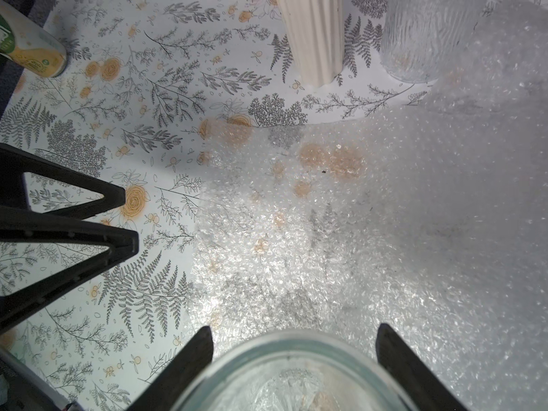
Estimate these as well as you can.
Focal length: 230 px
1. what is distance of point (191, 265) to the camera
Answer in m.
approx. 0.291 metres
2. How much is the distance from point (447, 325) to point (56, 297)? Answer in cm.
approx. 28.5 centimetres
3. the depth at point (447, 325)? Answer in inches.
approx. 7.8 inches
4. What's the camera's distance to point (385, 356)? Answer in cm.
approx. 8.6 centimetres
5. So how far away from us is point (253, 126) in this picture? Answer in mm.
approx. 299 millimetres
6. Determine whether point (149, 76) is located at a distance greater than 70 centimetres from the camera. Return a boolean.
false
